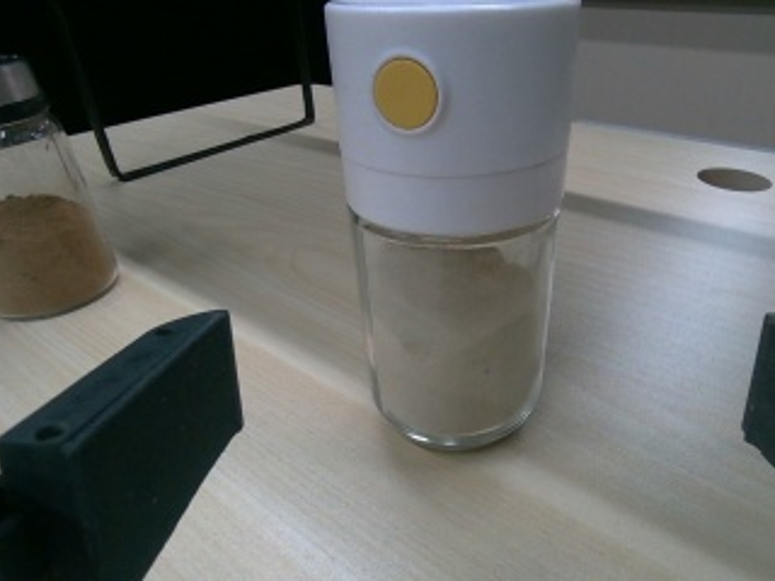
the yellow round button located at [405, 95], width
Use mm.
15
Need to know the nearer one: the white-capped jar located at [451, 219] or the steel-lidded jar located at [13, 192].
white-capped jar
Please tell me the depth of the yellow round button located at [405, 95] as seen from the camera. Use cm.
12.1
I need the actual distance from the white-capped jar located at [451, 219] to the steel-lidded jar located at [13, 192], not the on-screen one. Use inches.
8.7
